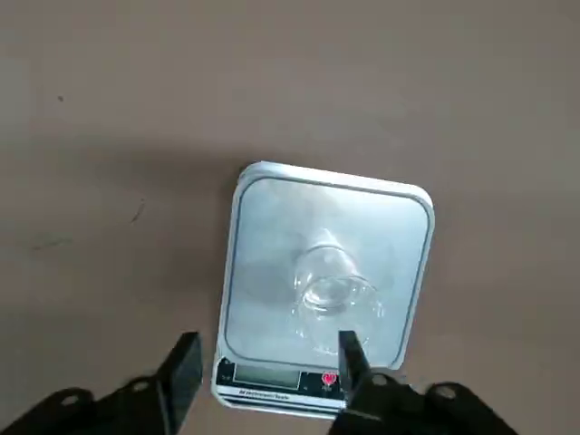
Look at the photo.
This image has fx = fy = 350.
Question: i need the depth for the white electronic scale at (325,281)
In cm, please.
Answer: 25.5

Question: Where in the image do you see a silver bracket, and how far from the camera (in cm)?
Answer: not in view

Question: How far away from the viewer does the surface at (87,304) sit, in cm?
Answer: 28.7

